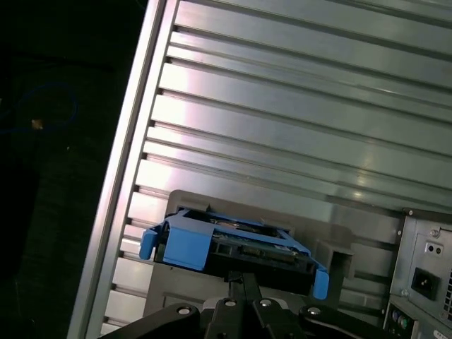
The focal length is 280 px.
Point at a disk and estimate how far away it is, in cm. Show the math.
Location: (233, 244)
Edge pixels: (147, 228), (327, 270)
Size in pixels = sqrt((327 - 147)^2 + (270 - 228)^2) = 185 px
True size ≈ 11.5 cm
Depth = focal length * true size / size in pixels = 280 * 11.5 / 185 = 17.4 cm
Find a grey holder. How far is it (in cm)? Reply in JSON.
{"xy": [325, 253], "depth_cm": 29.0}
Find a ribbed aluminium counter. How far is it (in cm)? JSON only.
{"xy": [282, 106], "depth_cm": 33.3}
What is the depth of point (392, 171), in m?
0.331
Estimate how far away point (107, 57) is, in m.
1.142
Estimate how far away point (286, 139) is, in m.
0.332
